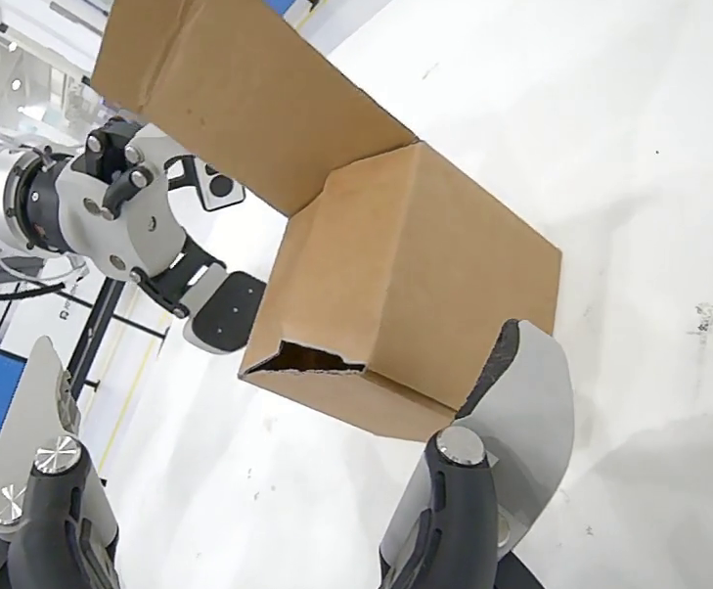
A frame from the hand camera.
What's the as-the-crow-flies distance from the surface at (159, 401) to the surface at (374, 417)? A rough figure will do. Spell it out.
forty-two centimetres
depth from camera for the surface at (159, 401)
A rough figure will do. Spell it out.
fifty-two centimetres
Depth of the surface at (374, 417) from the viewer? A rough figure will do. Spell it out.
nineteen centimetres
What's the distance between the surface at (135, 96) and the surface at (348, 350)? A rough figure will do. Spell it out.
eleven centimetres
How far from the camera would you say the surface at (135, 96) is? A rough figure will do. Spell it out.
fifteen centimetres
